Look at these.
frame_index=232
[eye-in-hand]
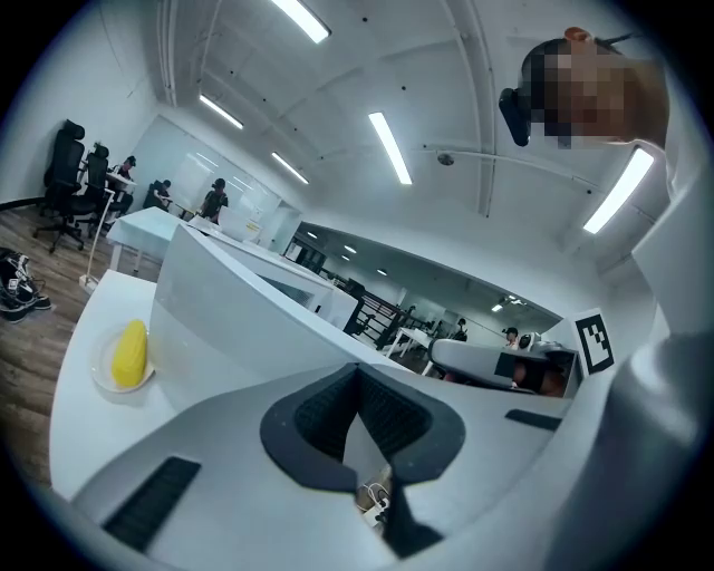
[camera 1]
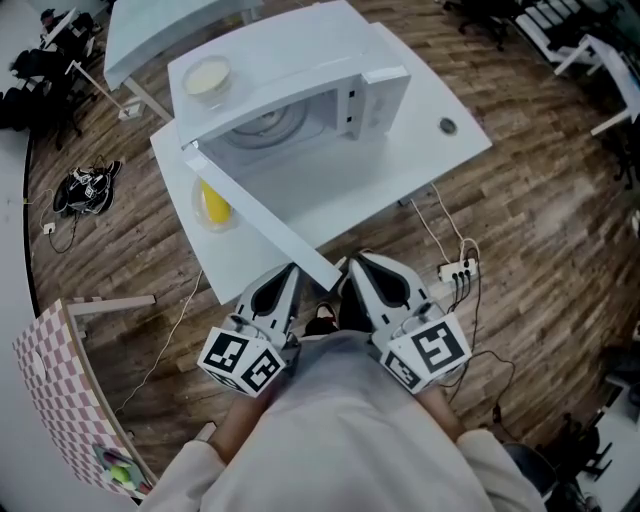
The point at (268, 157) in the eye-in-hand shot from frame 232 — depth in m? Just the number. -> 4.05
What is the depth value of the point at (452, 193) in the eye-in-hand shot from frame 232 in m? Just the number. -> 2.97
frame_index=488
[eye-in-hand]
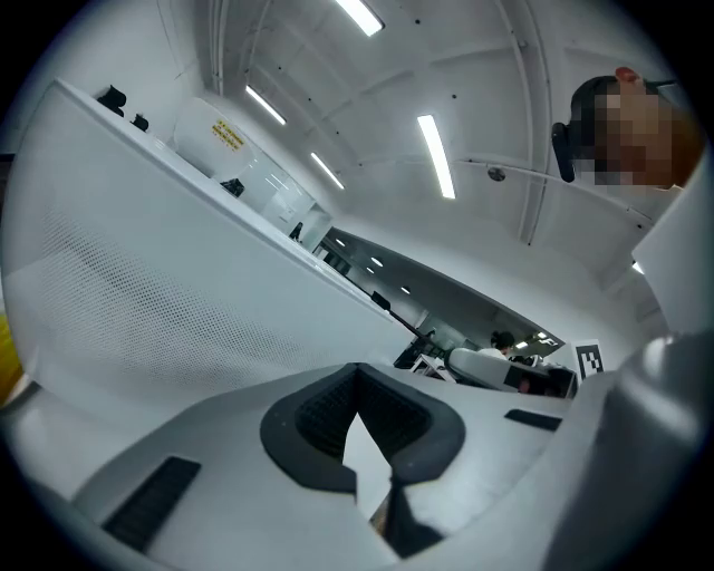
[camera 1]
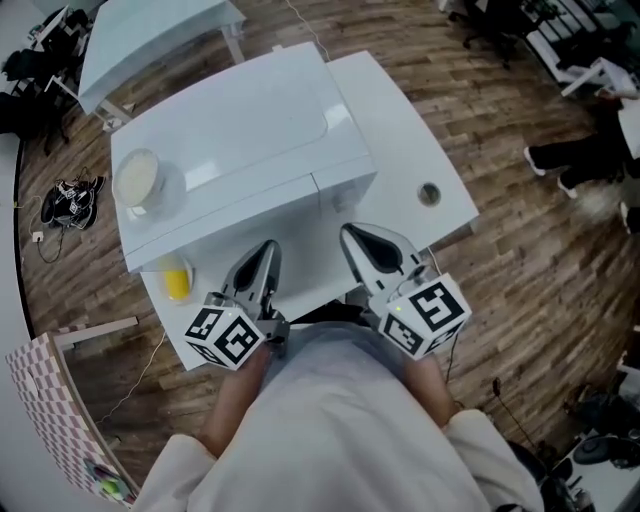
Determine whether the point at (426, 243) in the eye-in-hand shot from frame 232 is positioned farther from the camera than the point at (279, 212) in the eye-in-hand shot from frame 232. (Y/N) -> N
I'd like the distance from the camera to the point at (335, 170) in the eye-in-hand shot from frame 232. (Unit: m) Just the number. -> 4.29
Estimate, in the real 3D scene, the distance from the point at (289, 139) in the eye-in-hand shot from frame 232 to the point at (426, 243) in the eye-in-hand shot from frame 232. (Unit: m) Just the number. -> 4.31
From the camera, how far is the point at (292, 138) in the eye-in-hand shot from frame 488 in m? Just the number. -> 3.83
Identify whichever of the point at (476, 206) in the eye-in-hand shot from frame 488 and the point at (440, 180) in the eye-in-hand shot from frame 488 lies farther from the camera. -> point at (476, 206) in the eye-in-hand shot from frame 488
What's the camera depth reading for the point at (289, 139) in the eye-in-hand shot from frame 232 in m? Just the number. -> 3.43
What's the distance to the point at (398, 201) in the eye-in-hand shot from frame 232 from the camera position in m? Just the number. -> 3.75
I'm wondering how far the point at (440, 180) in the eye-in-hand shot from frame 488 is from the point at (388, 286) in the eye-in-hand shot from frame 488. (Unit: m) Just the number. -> 3.65
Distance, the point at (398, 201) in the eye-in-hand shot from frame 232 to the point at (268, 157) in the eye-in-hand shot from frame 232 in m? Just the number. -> 4.10
